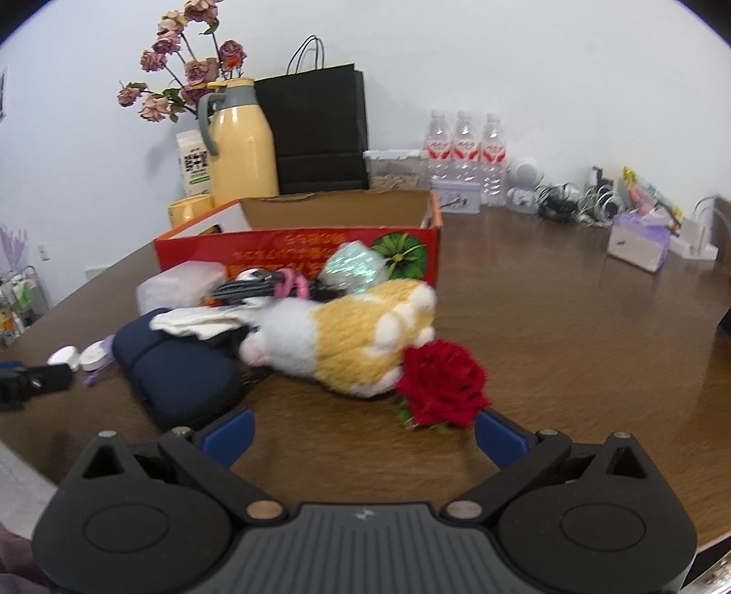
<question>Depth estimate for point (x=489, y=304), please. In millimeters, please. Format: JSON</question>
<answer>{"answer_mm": 321}</answer>
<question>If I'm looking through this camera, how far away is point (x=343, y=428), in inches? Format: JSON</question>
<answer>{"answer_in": 7.8}</answer>
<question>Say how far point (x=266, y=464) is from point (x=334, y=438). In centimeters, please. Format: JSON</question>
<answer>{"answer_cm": 4.3}</answer>
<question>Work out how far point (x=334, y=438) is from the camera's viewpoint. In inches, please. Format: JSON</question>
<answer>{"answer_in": 7.6}</answer>
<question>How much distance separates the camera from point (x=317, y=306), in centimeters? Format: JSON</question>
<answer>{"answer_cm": 22.2}</answer>
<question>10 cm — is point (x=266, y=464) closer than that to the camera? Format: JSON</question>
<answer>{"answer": false}</answer>
